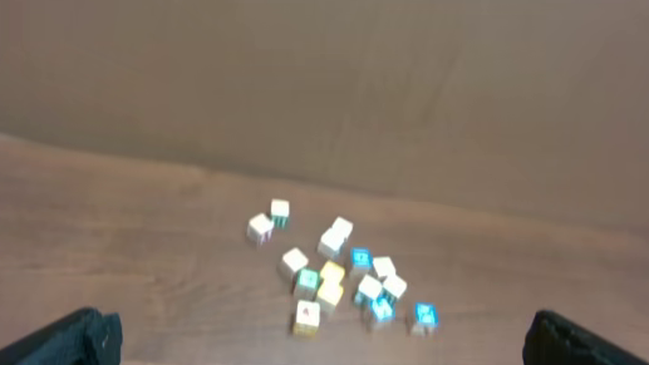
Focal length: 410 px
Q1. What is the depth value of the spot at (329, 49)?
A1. Around 63.4 centimetres.

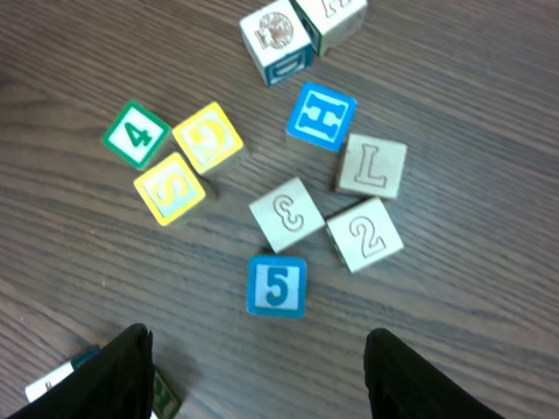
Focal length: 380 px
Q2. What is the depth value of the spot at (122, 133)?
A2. Around 20.4 centimetres.

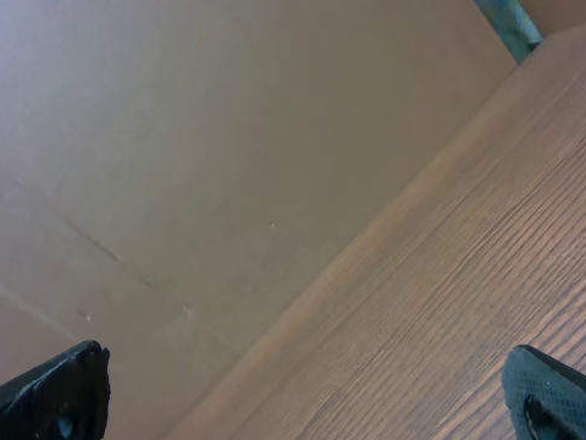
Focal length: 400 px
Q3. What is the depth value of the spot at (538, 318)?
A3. Around 27.7 centimetres.

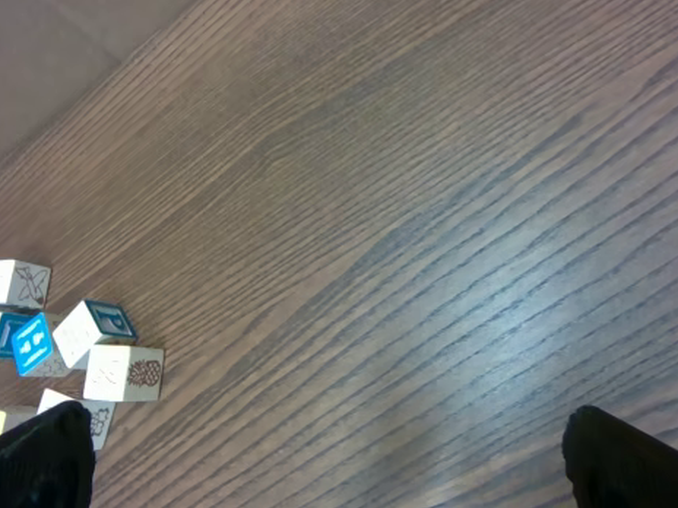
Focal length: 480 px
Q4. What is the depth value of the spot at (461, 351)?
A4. Around 22.6 centimetres.

